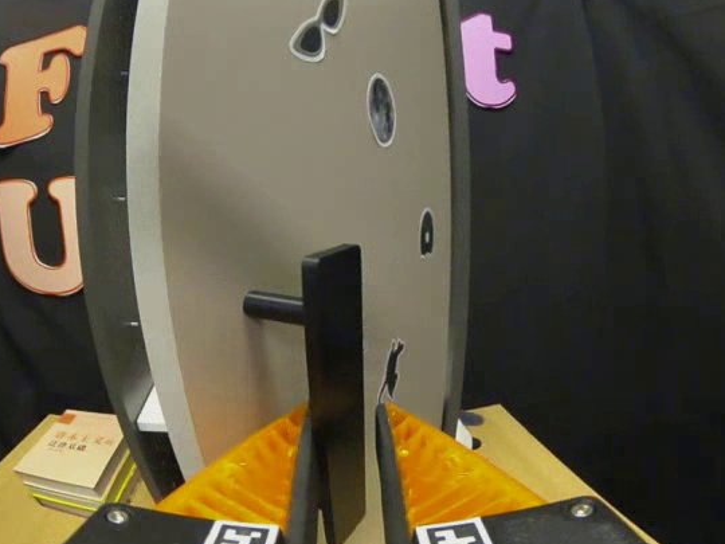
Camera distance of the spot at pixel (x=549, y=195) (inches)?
36.5

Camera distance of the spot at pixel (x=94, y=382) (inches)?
33.4

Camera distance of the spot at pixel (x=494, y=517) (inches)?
3.0

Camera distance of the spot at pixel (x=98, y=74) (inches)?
12.8

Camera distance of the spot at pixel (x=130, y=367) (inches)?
16.2

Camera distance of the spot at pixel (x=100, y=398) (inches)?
33.9

